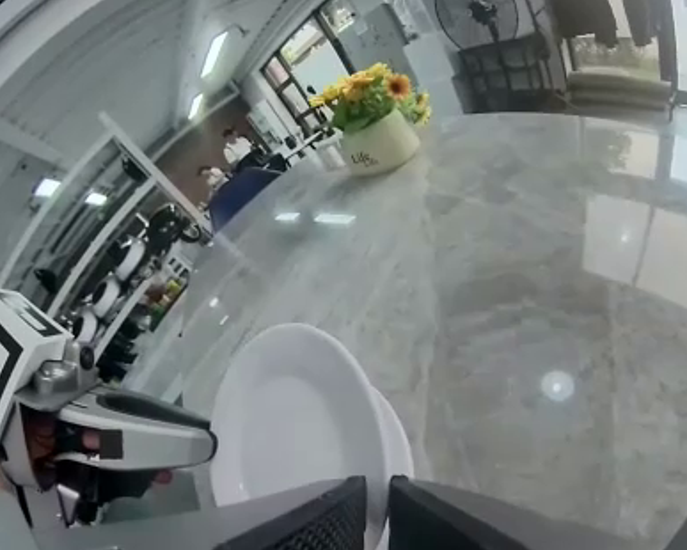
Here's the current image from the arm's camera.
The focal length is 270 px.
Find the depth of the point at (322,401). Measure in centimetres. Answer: About 12.5 cm.
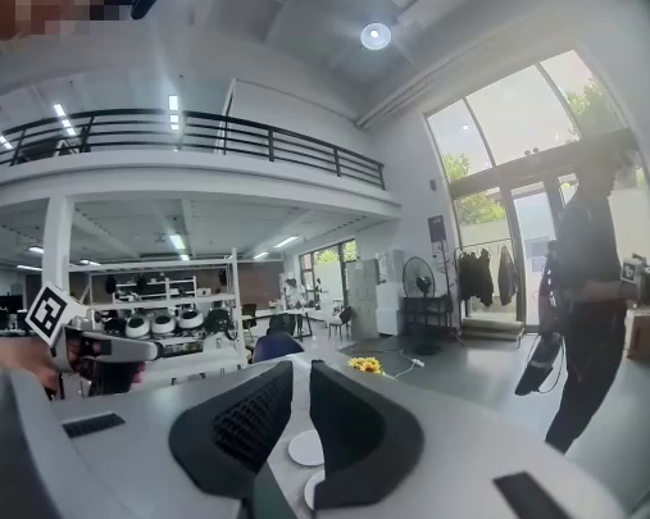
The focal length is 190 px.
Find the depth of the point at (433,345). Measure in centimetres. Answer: About 311.5 cm.
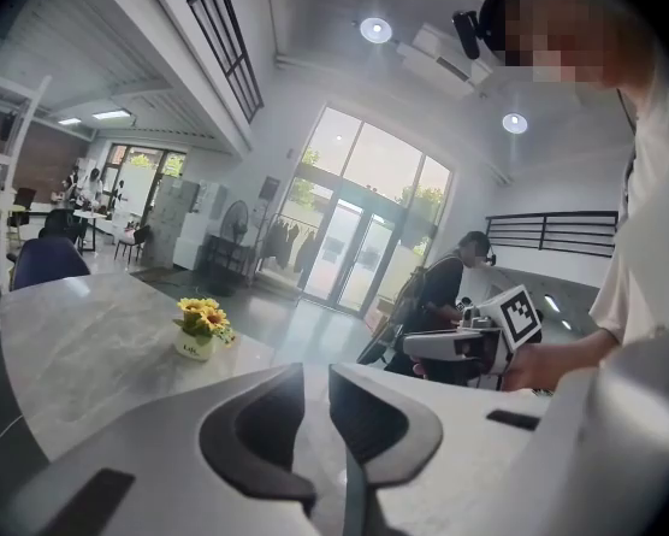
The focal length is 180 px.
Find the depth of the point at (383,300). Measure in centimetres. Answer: About 411.1 cm.
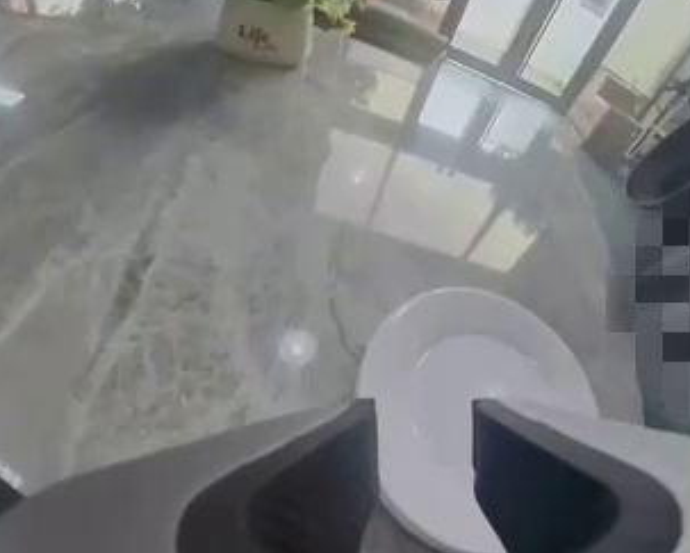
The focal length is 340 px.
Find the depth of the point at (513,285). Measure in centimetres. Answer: About 25.5 cm.
